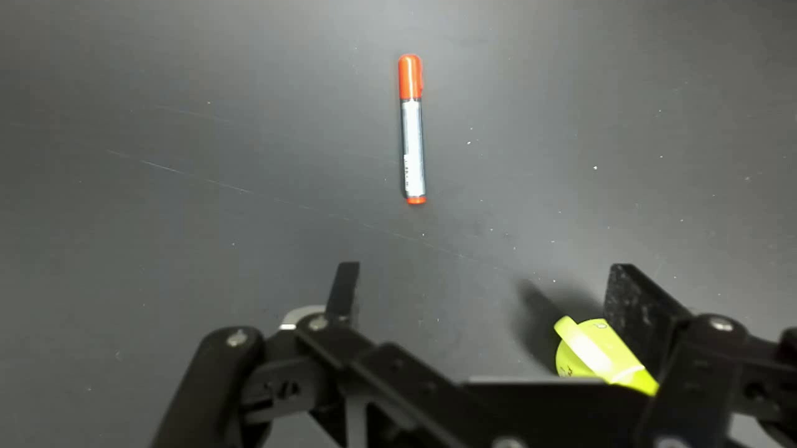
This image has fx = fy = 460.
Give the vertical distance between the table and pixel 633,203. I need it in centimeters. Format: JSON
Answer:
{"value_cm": 0.0}
